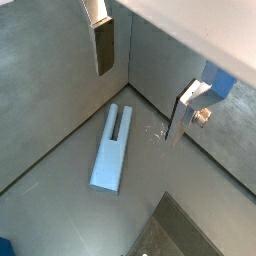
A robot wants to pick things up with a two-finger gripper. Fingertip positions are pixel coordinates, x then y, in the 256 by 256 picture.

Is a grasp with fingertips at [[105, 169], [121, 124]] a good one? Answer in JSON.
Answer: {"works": false, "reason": "too_narrow"}

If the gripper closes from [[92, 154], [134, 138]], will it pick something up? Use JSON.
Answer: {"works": true}

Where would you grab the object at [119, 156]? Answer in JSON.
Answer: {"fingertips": [[97, 141], [131, 150]]}

